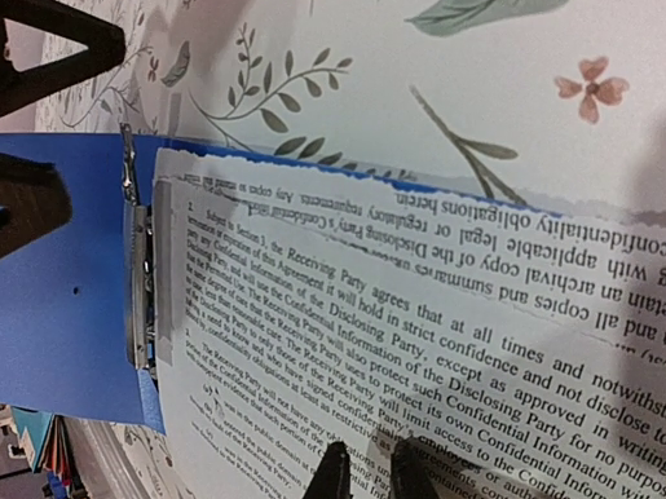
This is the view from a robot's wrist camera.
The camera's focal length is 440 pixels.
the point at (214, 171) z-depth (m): 0.13
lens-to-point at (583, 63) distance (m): 0.06
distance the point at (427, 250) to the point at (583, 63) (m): 0.04
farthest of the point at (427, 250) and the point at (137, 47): point at (137, 47)
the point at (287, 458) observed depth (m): 0.13
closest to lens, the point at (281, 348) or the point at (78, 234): point at (281, 348)
